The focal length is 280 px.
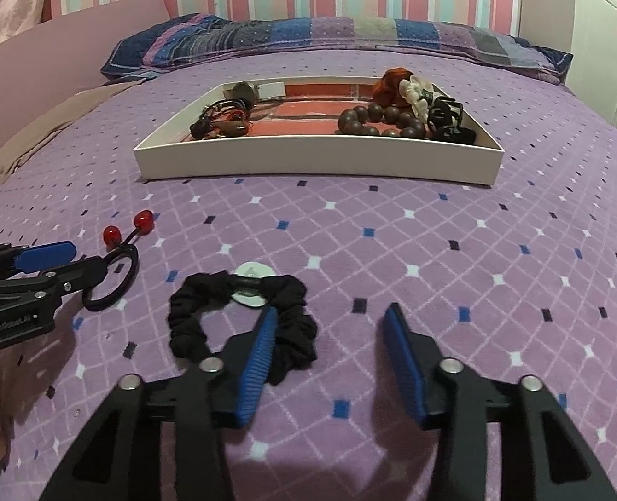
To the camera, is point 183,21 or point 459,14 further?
point 183,21

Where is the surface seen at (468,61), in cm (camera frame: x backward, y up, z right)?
(-77.6, 71.8, 59.4)

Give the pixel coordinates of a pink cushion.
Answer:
(52, 50)

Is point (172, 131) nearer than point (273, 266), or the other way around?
point (273, 266)

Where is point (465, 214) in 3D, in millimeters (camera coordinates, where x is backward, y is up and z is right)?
(-177, 25, 110)

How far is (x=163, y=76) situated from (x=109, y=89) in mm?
238

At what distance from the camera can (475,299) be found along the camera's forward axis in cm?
12.8

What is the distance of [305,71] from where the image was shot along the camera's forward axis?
1.743ft

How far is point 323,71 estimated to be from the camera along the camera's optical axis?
1.697ft

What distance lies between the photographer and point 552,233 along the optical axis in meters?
0.155

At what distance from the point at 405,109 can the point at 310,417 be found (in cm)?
33.0

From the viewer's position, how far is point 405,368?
3.20 inches

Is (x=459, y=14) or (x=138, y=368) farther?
(x=459, y=14)

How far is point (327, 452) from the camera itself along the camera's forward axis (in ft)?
0.285

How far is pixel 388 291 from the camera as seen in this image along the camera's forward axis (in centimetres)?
13.7

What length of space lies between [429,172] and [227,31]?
1.265 metres

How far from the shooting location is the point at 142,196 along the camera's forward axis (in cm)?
22.2

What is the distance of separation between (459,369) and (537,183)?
9.65 inches

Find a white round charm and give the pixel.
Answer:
(253, 296)
